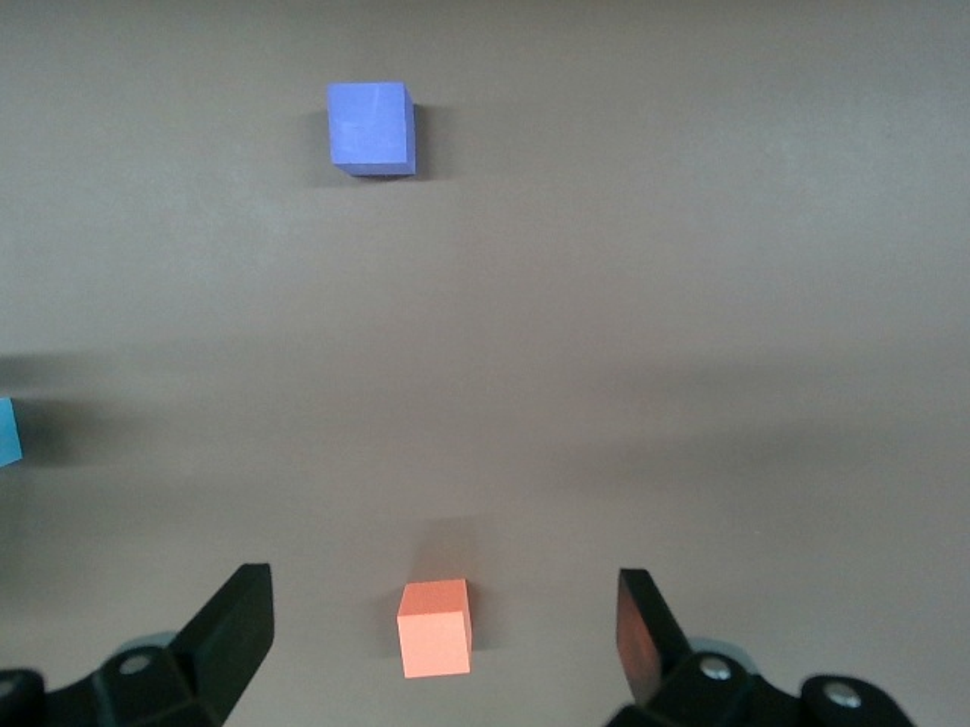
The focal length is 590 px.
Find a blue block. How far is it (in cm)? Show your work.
Position in the image: (8, 432)
Endpoints: (11, 400), (11, 464)
Size in pixels = 464 - 400 = 64 px
Real size ≈ 5.9 cm
Depth = focal length · real size / size in pixels = 590 · 5.9 / 64 = 54.4 cm
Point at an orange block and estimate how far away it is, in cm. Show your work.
Position in the image: (435, 626)
Endpoints: (430, 582), (439, 675)
Size in pixels = √((439 - 430)² + (675 - 582)²) = 93 px
Real size ≈ 8.3 cm
Depth = focal length · real size / size in pixels = 590 · 8.3 / 93 = 52.7 cm
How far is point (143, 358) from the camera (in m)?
0.541
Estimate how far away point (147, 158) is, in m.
0.509
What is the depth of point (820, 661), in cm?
60.6
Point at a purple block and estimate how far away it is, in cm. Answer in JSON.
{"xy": [372, 129], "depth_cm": 45.4}
